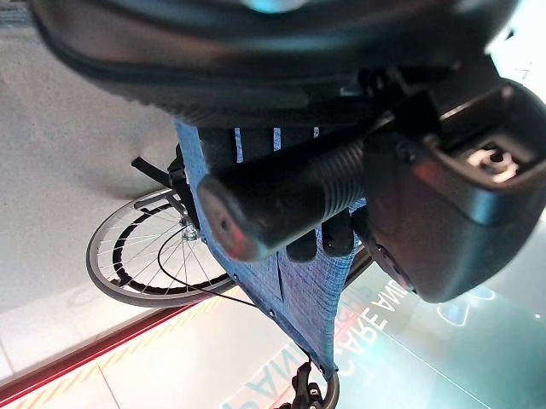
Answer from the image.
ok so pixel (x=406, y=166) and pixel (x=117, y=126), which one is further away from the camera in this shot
pixel (x=117, y=126)
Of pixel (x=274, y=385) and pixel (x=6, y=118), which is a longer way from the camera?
pixel (x=274, y=385)
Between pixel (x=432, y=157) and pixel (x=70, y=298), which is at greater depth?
pixel (x=70, y=298)
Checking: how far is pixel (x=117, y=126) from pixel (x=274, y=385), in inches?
42.6
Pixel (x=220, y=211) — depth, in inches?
3.0
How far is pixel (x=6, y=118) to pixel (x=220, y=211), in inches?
30.4
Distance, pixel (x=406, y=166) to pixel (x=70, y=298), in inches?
42.1
